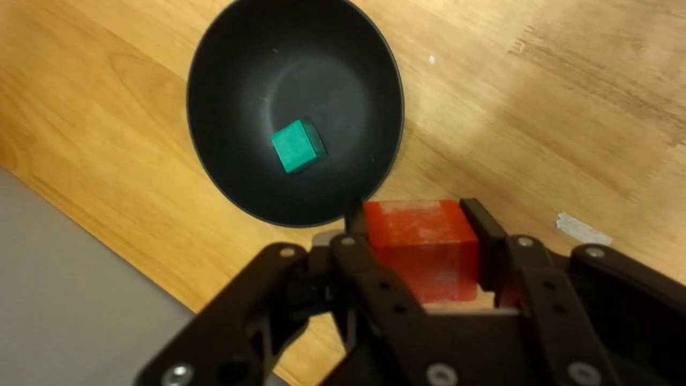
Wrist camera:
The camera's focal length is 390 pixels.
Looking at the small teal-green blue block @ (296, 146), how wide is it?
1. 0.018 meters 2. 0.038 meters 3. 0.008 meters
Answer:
2. 0.038 meters
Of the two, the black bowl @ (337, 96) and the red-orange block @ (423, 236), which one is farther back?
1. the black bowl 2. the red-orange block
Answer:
1. the black bowl
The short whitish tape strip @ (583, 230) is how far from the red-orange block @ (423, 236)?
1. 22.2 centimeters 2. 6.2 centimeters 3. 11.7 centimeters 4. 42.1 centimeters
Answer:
1. 22.2 centimeters
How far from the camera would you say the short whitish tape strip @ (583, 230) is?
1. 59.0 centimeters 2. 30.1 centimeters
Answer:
2. 30.1 centimeters
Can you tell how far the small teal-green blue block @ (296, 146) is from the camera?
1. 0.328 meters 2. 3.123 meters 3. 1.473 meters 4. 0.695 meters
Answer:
1. 0.328 meters
